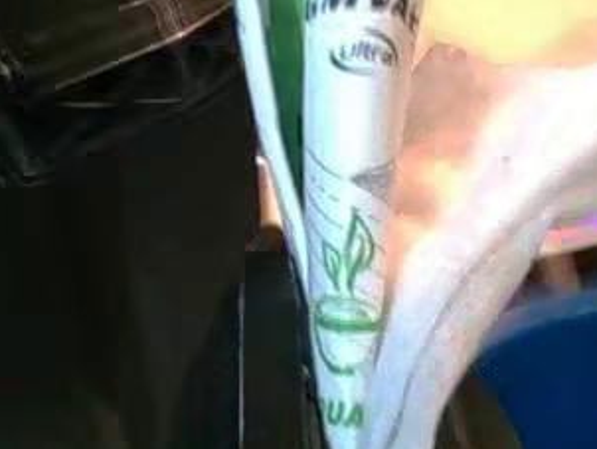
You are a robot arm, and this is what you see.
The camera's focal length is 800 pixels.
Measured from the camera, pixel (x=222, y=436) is 71mm away.
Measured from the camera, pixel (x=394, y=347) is 69mm away.
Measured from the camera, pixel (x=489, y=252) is 76mm away.
